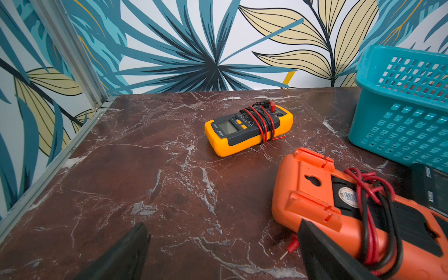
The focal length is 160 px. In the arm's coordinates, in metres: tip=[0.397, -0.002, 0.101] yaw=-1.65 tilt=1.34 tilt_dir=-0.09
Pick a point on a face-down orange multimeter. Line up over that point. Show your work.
Face-down orange multimeter: at (310, 185)
Spot straight below the gripper: (221, 270)
Gap right in the picture ~ 0.084 m
Gap up in the picture ~ 0.049 m
Picture right, in the arm's axes = (cos(yaw), sin(yaw)) = (cos(-1.65), sin(-1.65)) = (-0.079, -0.997)
Picture up, in the arm's axes = (-sin(yaw), cos(yaw)) = (0.997, -0.079)
Move = gap right * picture right + gap up * picture up = 0.084 * (-0.079, -0.997) + 0.049 * (0.997, -0.079) = (0.042, -0.088) m
New position = tip + move = (0.397, -0.002) + (0.042, -0.088) = (0.439, -0.090) m
Distance to move = sqrt(0.042**2 + (-0.088)**2) = 0.098 m
Already lined up (within 0.02 m)? 0.098 >= 0.02, so no
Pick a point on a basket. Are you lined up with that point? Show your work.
Basket: at (399, 127)
Spot straight below the gripper: (221, 270)
Gap right in the picture ~ 0.240 m
Gap up in the picture ~ 0.132 m
Picture right, in the arm's axes = (cos(yaw), sin(yaw)) = (cos(-1.65), sin(-1.65)) = (-0.079, -0.997)
Picture up, in the arm's axes = (-sin(yaw), cos(yaw)) = (0.997, -0.079)
Move = gap right * picture right + gap up * picture up = 0.240 * (-0.079, -0.997) + 0.132 * (0.997, -0.079) = (0.113, -0.250) m
New position = tip + move = (0.397, -0.002) + (0.113, -0.250) = (0.510, -0.252) m
Distance to move = sqrt(0.113**2 + (-0.250)**2) = 0.274 m
Lined up (within 0.02 m)? 0.274 >= 0.02, so no
